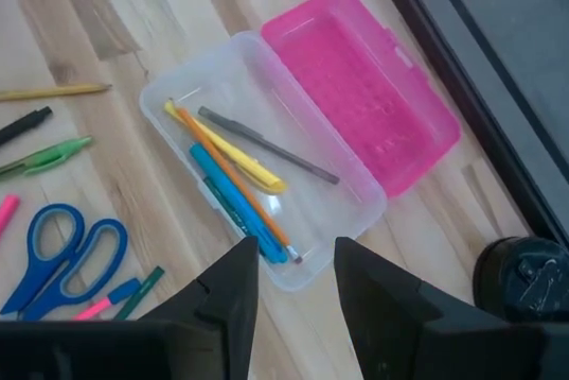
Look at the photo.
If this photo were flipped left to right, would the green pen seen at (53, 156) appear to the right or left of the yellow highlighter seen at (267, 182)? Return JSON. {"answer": "right"}
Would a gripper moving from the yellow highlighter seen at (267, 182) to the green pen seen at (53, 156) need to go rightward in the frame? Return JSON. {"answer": "no"}
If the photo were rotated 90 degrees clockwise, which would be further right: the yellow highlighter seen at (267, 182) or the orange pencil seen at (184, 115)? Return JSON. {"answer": "the orange pencil"}
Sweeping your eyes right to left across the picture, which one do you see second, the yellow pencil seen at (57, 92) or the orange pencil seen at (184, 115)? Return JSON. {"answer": "the yellow pencil"}
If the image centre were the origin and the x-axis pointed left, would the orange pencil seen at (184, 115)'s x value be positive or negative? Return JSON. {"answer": "positive"}
